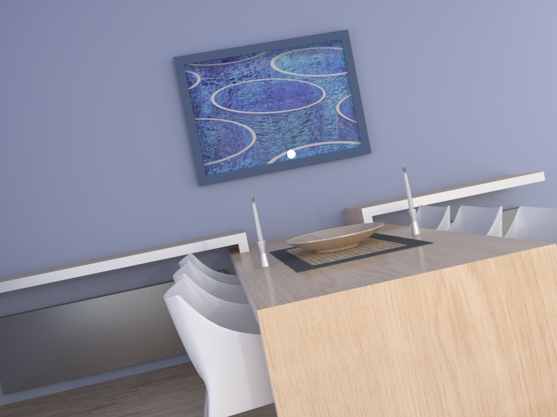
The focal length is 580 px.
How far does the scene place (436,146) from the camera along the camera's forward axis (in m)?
4.26

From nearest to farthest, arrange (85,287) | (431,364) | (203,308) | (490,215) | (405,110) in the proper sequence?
1. (431,364)
2. (203,308)
3. (490,215)
4. (85,287)
5. (405,110)

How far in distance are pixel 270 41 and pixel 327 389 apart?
2.92 metres

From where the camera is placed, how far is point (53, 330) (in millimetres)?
3856

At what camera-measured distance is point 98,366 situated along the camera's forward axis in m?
3.89

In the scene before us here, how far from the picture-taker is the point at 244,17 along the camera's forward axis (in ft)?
13.4

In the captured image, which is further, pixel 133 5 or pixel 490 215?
pixel 133 5

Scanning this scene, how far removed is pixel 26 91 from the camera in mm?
3895

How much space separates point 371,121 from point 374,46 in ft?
1.81

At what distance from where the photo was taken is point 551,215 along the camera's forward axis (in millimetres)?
2352

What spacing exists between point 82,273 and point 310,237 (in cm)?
145

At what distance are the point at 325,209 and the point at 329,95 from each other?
817 mm

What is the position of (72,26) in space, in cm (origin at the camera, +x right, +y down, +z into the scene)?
(-140, -124, 393)

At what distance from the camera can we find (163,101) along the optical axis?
4.01 metres

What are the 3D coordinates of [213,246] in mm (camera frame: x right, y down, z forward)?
(-405, 237, 3603)

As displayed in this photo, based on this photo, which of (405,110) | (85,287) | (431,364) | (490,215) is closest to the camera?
(431,364)

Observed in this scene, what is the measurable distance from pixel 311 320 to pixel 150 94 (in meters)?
2.68

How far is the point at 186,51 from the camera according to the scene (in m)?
4.03

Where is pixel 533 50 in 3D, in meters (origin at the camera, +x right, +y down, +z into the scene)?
(1.94, -1.20, 4.35)

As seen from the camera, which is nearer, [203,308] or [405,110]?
[203,308]

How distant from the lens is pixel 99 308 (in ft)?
12.8

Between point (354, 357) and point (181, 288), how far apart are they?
80 centimetres

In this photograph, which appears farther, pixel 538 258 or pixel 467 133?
pixel 467 133
